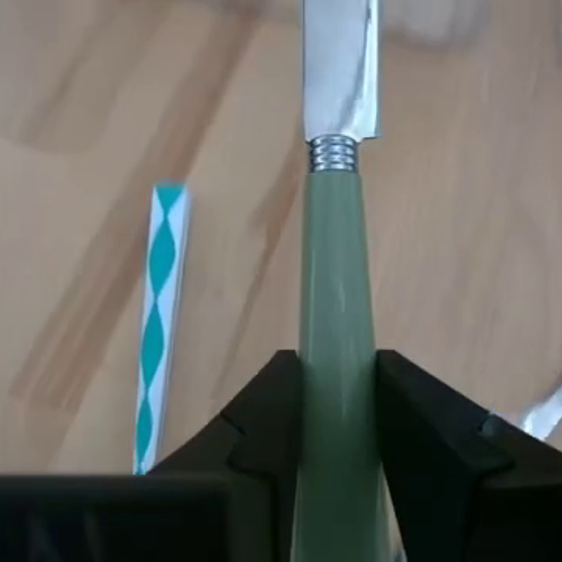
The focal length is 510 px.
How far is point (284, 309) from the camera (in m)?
0.197
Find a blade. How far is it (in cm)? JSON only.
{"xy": [341, 80], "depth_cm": 10.2}
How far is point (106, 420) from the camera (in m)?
0.179
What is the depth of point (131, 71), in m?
0.237
